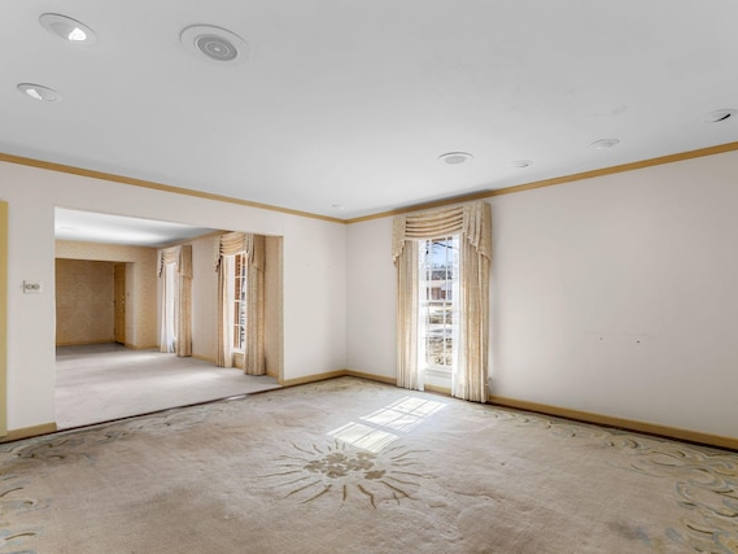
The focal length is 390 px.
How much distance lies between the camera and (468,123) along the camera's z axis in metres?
2.98

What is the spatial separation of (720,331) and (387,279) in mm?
3903

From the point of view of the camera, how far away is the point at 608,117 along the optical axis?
288 centimetres

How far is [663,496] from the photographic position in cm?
256

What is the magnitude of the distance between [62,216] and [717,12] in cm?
816

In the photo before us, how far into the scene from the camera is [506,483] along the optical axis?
2808mm

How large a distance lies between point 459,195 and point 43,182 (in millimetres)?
4515

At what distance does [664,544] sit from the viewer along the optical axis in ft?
6.86

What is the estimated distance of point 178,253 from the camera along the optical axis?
9.04m

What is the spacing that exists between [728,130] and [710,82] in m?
1.07

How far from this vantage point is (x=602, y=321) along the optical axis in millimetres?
4056

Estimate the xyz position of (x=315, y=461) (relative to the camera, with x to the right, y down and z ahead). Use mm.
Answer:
(-431, 1504, 3229)

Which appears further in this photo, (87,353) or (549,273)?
(87,353)

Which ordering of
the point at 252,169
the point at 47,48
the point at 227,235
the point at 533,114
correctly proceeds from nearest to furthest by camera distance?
the point at 47,48 → the point at 533,114 → the point at 252,169 → the point at 227,235

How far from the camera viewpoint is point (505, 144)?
3.39 meters

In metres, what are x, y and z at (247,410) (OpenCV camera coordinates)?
(-1.42, 1.56, 4.64)

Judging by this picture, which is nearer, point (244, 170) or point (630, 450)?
point (630, 450)

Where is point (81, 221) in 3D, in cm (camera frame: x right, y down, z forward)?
(-500, -97, 697)

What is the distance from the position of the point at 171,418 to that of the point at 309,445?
183 centimetres

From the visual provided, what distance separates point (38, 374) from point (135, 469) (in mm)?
1670

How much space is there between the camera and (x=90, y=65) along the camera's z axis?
227 cm

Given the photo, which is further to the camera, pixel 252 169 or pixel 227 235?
pixel 227 235

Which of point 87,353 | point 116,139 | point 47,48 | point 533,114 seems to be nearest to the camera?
point 47,48
